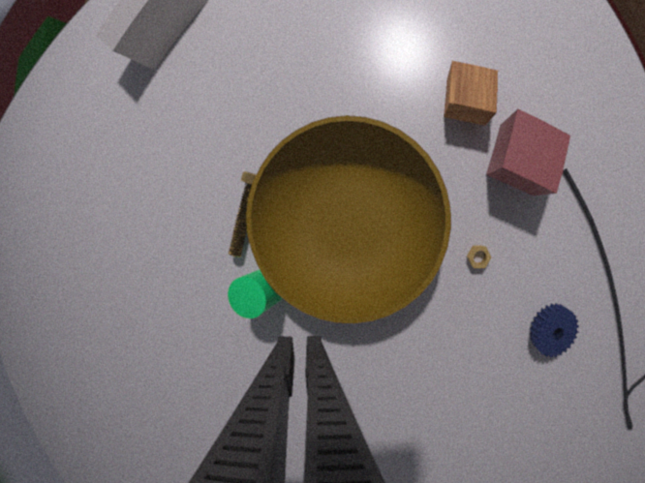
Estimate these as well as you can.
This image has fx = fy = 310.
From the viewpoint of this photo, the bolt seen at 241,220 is 0.198 m away.
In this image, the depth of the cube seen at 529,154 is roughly 0.131 m.
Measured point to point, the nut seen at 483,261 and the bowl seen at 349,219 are 0.087 m apart.
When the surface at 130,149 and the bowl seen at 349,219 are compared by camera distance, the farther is the surface at 130,149.
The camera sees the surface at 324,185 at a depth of 0.191 m.
